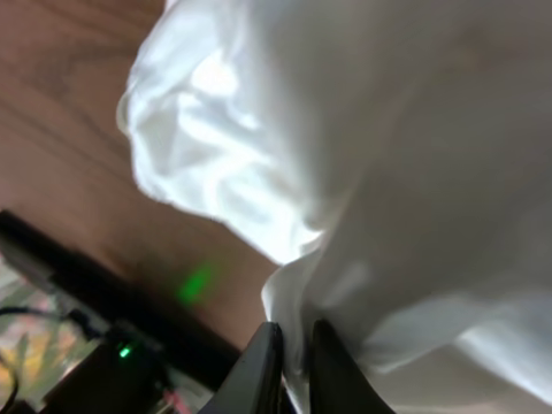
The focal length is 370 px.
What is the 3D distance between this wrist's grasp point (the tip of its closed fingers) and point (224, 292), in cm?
13.4

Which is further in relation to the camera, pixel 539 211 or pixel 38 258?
pixel 38 258

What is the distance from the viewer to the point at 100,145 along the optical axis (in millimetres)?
208

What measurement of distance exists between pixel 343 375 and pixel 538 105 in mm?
84

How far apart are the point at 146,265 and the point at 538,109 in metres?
0.237

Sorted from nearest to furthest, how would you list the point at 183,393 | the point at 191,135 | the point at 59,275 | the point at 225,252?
1. the point at 191,135
2. the point at 225,252
3. the point at 183,393
4. the point at 59,275

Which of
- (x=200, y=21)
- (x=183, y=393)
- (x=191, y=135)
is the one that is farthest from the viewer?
(x=183, y=393)

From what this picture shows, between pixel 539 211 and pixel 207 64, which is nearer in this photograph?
pixel 539 211

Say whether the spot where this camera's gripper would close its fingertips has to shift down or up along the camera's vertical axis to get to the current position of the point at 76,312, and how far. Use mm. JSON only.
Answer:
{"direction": "down", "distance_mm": 51}

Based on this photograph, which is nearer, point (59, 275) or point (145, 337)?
point (145, 337)

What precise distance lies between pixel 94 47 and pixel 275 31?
100 millimetres

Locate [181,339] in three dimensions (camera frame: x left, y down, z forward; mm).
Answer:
(72, 100, 284)

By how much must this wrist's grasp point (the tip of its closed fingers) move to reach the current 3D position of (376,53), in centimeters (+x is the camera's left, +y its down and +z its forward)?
(-2.6, -7.8, 1.0)

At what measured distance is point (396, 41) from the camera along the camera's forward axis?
10.1 centimetres

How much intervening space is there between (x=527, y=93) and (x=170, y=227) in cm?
17.9

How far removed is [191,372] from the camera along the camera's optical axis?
0.268 metres

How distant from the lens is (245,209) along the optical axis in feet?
0.493

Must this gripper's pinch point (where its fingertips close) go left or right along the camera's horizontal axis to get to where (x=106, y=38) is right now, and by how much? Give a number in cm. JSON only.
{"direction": "left", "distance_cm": 7.4}

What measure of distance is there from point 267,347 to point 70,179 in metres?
0.223

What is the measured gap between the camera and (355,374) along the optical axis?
0.214 ft

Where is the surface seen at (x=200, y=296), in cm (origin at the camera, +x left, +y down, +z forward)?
(4.8, 5.8, 24.3)

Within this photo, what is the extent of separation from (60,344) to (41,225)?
0.102 metres

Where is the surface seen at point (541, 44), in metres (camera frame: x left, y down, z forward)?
(-0.063, -0.039, 0.087)

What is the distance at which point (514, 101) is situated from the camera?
0.095m

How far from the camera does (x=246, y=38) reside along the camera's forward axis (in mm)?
117

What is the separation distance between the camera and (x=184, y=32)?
13.1 centimetres

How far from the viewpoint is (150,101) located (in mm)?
155
